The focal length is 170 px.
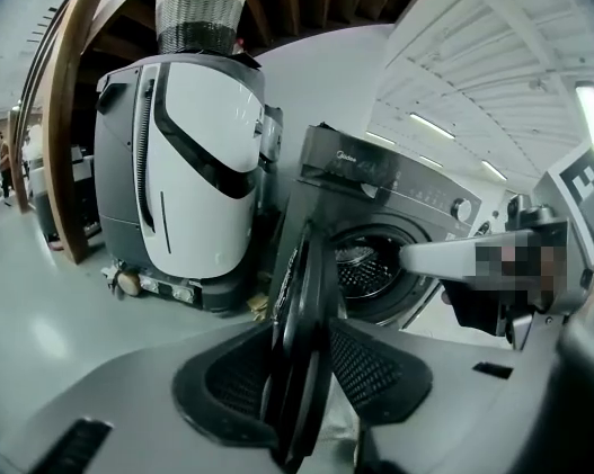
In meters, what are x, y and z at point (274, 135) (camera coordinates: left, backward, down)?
(0.169, -1.156, -0.759)

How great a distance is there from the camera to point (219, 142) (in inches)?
18.71

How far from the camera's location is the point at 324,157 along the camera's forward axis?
0.374 m

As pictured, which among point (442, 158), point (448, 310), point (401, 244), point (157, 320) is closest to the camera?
point (401, 244)

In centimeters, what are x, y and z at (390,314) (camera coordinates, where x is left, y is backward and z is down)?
(-35.5, -56.9, 29.7)

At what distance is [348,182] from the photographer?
1.282ft

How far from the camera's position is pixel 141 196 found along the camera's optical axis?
1.512 feet

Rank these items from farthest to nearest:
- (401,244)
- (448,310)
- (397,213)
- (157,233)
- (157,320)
(448,310) > (157,320) > (157,233) > (401,244) > (397,213)

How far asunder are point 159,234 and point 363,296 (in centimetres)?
80.2

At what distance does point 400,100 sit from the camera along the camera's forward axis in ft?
8.585

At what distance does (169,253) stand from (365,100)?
2104 mm

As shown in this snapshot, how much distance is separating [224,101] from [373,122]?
540.3 centimetres

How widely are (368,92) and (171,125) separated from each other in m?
1.898

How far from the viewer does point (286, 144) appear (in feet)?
5.213

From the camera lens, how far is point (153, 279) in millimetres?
663

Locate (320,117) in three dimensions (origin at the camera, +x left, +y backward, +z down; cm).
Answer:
(-23.3, -147.6, -118.7)

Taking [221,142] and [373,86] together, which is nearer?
[221,142]

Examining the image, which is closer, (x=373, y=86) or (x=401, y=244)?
(x=401, y=244)

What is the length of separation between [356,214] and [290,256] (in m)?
0.224

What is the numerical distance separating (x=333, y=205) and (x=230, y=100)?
0.461m

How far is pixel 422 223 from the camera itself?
41.4 centimetres

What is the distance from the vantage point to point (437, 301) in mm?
1785
